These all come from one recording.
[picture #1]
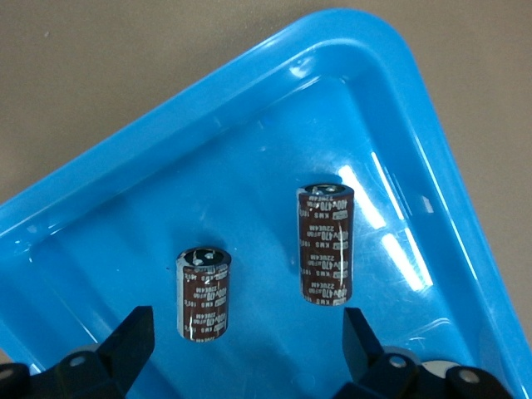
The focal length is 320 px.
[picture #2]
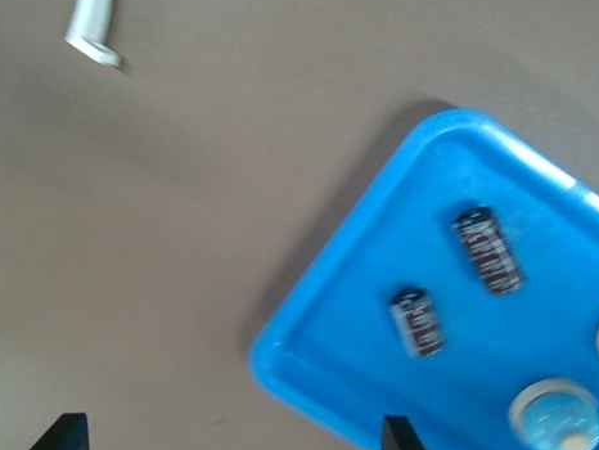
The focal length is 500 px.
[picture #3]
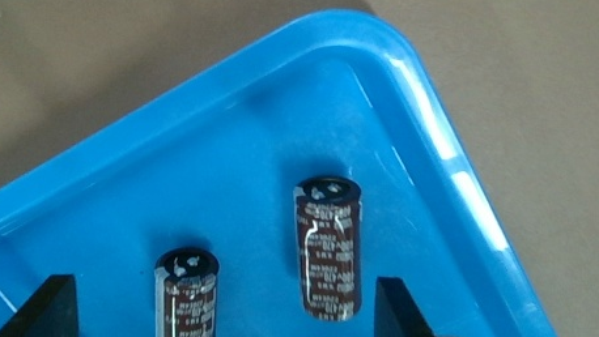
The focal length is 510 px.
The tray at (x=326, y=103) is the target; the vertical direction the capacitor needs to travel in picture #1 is up.
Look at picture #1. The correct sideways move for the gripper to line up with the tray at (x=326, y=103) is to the right.
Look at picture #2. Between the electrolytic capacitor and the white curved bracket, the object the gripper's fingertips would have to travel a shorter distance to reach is the electrolytic capacitor.
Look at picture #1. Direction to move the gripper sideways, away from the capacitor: left.
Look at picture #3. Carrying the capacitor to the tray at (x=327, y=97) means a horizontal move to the right in the frame.
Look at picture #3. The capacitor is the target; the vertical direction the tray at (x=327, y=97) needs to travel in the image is down.
